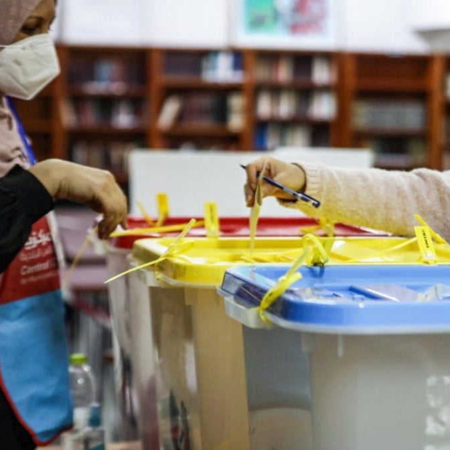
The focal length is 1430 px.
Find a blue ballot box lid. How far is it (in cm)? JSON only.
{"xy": [442, 299], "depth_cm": 168.8}
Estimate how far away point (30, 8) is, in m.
2.32
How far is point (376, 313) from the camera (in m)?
1.61
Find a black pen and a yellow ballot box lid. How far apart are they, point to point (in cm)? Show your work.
Black pen: pixel (290, 191), depth ≈ 227.8 cm
Yellow ballot box lid: pixel (287, 250), depth ≈ 229.2 cm
Gap in the image plane ≈ 9.4 cm
Depth gap = 229.2 − 227.8 = 1.4 cm
Distance = √(gap in the image plane² + depth gap²) = √(9.4² + 1.4²) = 9.5 cm
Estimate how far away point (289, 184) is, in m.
2.34
